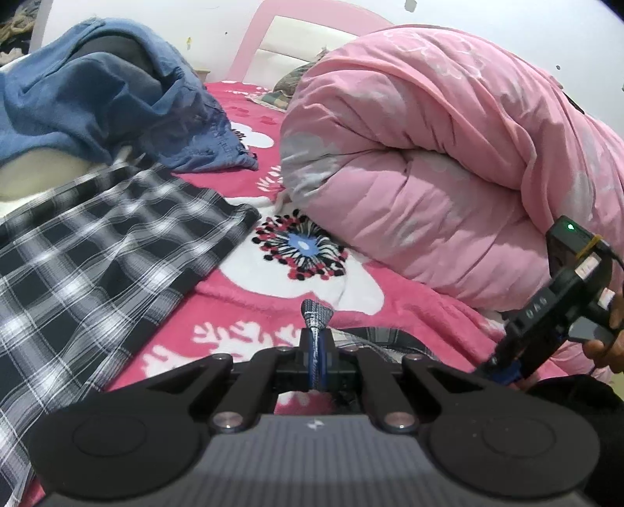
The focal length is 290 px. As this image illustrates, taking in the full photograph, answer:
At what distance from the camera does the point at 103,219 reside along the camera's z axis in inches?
9.49

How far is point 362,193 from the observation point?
12.44 inches

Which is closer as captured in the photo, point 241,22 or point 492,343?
point 492,343

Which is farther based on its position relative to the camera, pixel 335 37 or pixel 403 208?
pixel 335 37

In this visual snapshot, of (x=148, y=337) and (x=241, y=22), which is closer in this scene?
(x=148, y=337)

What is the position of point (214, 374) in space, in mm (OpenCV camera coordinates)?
(-30, 32, 79)

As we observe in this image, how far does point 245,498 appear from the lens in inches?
1.49

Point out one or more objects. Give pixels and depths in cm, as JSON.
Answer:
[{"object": "rolled pink quilt", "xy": [429, 155], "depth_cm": 31.7}, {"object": "bed", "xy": [250, 296], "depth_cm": 24.4}]

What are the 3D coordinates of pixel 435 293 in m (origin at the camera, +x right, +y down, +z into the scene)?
(0.152, 0.032, 0.341)

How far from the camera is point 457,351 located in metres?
0.288

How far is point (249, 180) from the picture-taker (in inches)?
17.20

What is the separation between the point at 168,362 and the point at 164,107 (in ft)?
1.229

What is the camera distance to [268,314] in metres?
0.239

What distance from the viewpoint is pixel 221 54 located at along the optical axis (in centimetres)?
119.0

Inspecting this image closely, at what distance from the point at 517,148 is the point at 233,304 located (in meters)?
0.346

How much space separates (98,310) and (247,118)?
0.715 meters

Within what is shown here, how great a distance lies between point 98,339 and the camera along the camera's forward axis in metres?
0.153

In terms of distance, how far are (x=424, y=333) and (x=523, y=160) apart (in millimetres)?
239
